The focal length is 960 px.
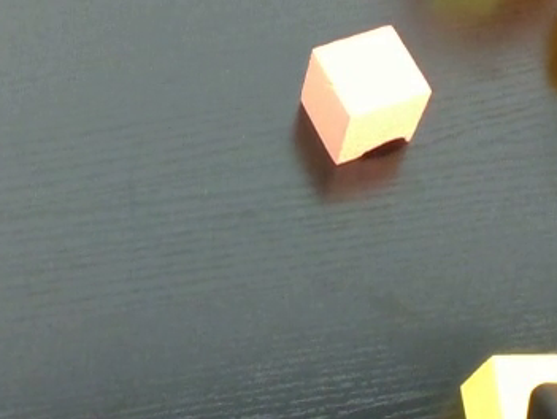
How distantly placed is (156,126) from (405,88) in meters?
0.109

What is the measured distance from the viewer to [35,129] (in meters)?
0.413

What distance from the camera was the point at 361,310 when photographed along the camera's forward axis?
0.384 metres

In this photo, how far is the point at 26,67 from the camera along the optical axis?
0.430m

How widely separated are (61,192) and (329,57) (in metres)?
0.126

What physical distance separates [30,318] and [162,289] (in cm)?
5.2

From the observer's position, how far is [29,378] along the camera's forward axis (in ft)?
1.166

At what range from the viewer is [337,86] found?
0.394 m

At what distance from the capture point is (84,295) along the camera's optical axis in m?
0.375

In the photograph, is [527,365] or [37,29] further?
[37,29]

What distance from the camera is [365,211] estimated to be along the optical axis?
409 mm

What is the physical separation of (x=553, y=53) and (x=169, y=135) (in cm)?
18.9

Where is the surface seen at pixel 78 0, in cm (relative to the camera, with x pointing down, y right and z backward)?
(-10.0, -9.5, -45.4)

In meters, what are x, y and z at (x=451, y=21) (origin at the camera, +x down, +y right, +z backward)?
(-0.091, 0.083, -0.471)

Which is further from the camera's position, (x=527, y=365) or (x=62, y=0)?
(x=62, y=0)

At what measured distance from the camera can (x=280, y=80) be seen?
441mm

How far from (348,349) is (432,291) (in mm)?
45

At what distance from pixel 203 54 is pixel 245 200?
0.267 feet

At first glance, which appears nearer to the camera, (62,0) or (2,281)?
(2,281)

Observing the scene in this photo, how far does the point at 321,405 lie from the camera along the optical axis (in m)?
0.362

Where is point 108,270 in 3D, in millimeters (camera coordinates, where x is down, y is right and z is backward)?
(25, -68, -382)
